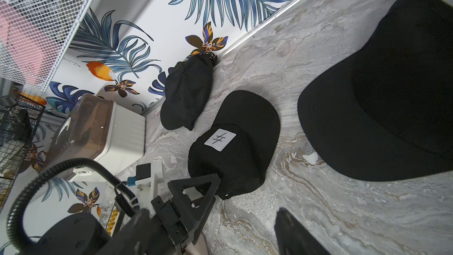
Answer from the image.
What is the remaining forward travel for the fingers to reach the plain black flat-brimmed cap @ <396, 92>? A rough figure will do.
About 0.12 m, forward only.
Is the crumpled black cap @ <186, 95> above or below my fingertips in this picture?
The crumpled black cap @ <186, 95> appears above the fingertips in the picture.
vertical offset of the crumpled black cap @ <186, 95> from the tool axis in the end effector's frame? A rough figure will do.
In the gripper's own frame, the vertical correction needed to align with the crumpled black cap @ <186, 95> is 0.05 m down.
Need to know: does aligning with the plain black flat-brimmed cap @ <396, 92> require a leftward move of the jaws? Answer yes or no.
no
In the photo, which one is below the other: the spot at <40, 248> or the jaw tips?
The spot at <40, 248> appears below the jaw tips in the photo.
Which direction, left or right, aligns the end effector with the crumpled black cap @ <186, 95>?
It's left for the crumpled black cap @ <186, 95>.
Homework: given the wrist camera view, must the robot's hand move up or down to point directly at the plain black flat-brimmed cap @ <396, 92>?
Go up to aim at the plain black flat-brimmed cap @ <396, 92>.
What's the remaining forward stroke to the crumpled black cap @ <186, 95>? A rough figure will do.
Approximately 0.36 m.
